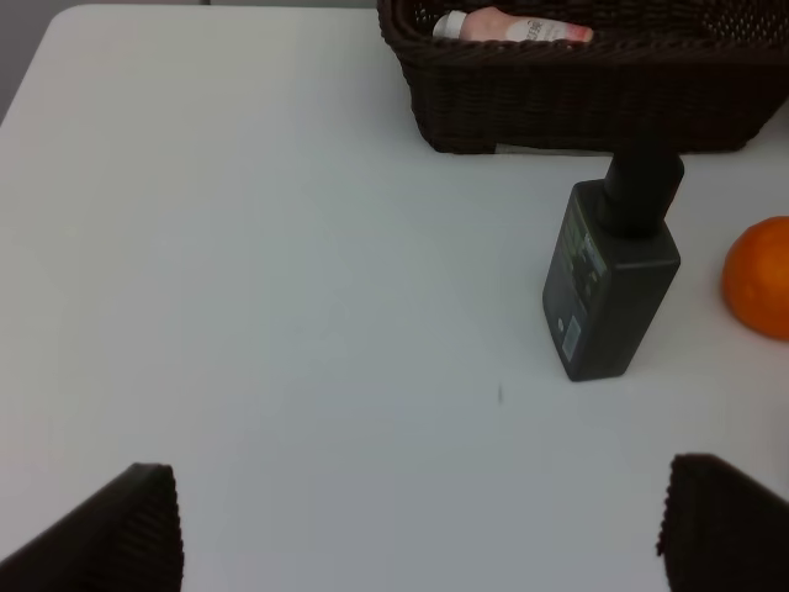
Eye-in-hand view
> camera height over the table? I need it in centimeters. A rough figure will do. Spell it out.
Thirty-seven centimetres.
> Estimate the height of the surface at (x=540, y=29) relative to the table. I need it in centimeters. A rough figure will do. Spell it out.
Seven centimetres.
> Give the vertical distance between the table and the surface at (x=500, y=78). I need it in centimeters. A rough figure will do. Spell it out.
Nine centimetres.
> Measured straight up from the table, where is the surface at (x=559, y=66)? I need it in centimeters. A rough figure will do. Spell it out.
Ten centimetres.
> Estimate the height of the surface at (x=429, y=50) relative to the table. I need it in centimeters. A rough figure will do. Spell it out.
Eleven centimetres.
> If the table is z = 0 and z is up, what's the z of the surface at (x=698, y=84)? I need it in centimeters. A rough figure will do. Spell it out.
Eight centimetres.
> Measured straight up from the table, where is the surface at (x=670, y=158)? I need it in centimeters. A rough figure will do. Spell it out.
Fourteen centimetres.
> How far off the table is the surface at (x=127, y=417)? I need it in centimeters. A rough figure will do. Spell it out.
Zero centimetres.
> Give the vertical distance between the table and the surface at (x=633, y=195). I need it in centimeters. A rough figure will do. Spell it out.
Thirteen centimetres.
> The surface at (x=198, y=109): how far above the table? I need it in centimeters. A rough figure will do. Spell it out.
Zero centimetres.
